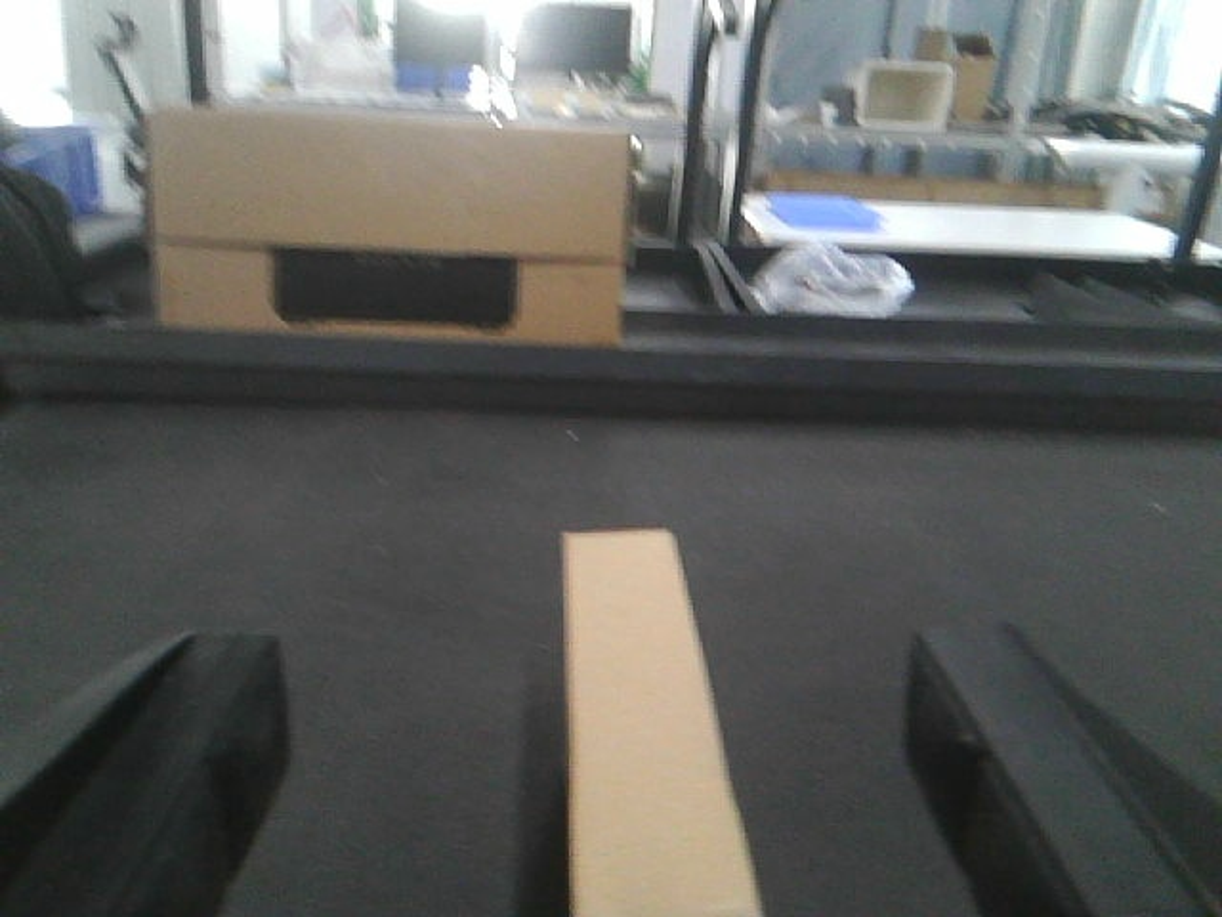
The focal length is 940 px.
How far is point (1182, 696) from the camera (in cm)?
60.7
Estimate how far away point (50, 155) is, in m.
1.519
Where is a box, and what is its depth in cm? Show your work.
Location: (350, 220)
Endpoints: (151, 212), (624, 233)
Span in the image = √((624 − 151)² + (233 − 212)²) = 473 px
True span ≈ 44.8 cm
Depth = focal length × true span ÷ span in the image = 940 × 44.8 ÷ 473 = 89.0 cm
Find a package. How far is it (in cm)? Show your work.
Location: (816, 277)
Endpoints: (757, 277), (911, 282)
Span in the image = √((911 − 757)² + (282 − 277)²) = 154 px
True span ≈ 26.2 cm
Depth = focal length × true span ÷ span in the image = 940 × 26.2 ÷ 154 = 159.9 cm
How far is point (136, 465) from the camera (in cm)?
81.6
